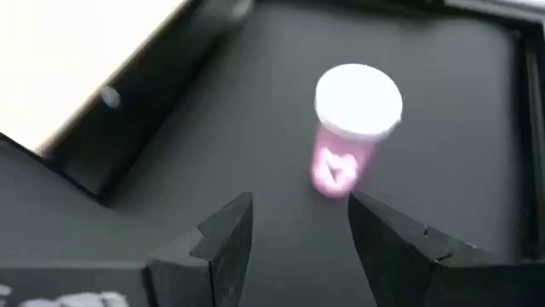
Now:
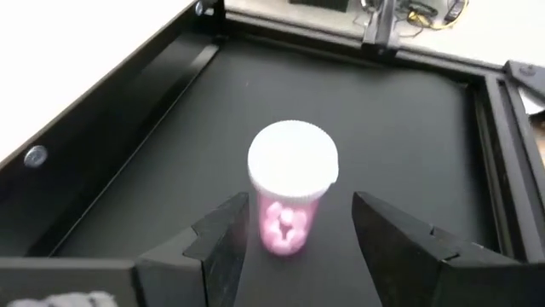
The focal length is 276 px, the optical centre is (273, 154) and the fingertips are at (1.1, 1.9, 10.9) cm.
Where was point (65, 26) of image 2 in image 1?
out of view
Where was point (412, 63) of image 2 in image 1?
[463, 10]
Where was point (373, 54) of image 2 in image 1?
[420, 2]
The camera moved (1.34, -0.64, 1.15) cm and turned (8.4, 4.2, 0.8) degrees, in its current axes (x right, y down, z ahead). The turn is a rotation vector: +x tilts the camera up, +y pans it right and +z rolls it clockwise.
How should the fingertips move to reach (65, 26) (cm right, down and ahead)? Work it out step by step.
Match in image 1: out of view, so can't triangulate
Estimated depth ≈ 16.0 cm
Right of the camera ≈ -12.2 cm
Down from the camera ≈ -7.5 cm
Offset = (right, down, depth) - fingertips = (-12.2, -7.5, 16.0) - (1.1, 1.9, 10.9) = (-13.3, -9.4, 5.1) cm
If I closed now, would that point be between the fingertips? no
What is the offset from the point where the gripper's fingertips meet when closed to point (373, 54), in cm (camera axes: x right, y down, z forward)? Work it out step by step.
Match in image 1: (420, 2)
Lens distortion: small, but the parallax is too slight for a reliable depth
Estimated depth ≈ 19.9 cm
Right of the camera = (x - centre x) · depth / focal length = (373 - 273) · 19.9 / 276 = 7.2 cm
Down from the camera = (y - centre y) · depth / focal length = (54 - 154) · 19.9 / 276 = -7.2 cm
Offset = (right, down, depth) - fingertips = (7.2, -7.2, 19.9) - (1.1, 1.9, 10.9) = (6.1, -9.1, 9.0) cm
If I closed now, would that point be between the fingertips? no
